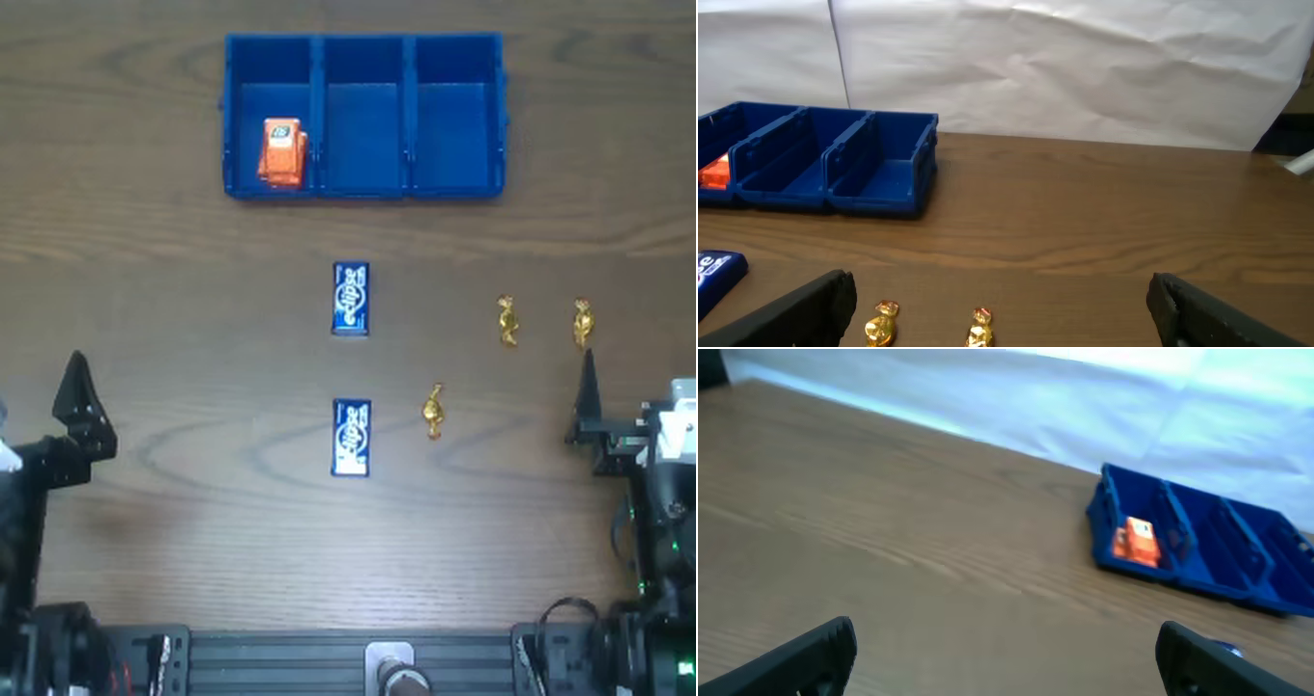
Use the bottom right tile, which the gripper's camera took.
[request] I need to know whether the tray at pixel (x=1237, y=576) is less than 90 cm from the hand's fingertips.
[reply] Yes.
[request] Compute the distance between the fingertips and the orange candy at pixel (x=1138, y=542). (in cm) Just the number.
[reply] 36.0
